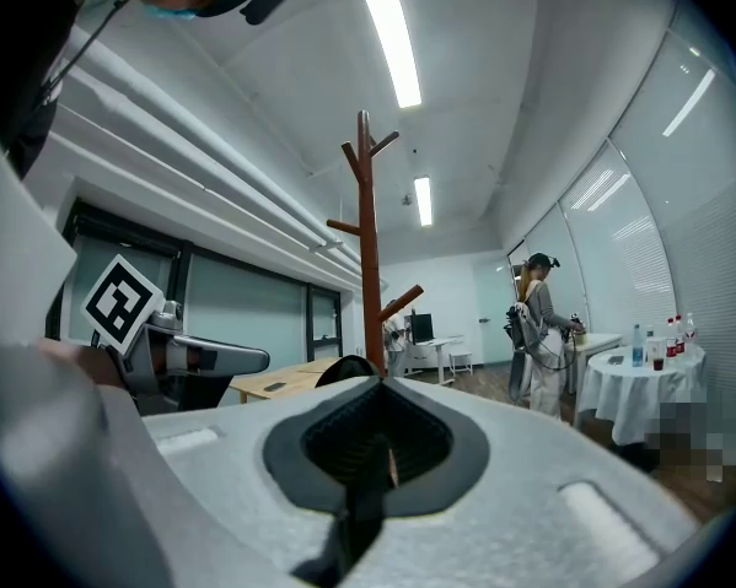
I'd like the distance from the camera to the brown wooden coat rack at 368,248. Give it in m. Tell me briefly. Approximately 0.35 m.
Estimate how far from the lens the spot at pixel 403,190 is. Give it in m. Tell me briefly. That's 3.12 m.
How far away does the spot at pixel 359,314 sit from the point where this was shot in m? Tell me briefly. 3.78 m from the camera.
